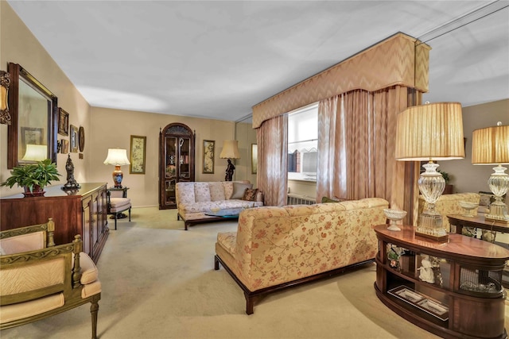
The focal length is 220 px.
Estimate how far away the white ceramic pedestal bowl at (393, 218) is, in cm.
195.5
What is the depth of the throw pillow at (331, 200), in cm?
293.2
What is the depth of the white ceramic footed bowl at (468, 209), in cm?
228.1
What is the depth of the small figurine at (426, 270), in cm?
168.0
